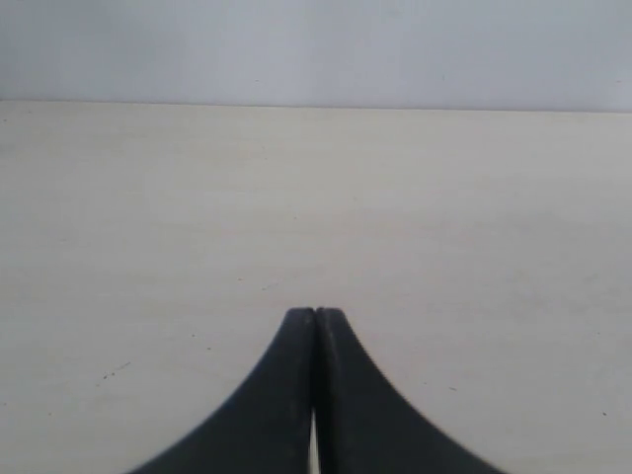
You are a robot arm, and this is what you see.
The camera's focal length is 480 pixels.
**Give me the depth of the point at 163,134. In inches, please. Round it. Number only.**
23

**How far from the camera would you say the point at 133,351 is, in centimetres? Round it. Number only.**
33

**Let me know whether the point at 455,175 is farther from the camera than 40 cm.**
yes

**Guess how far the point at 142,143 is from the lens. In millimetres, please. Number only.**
565

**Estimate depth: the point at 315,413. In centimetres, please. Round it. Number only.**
10

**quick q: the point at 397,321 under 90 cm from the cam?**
yes

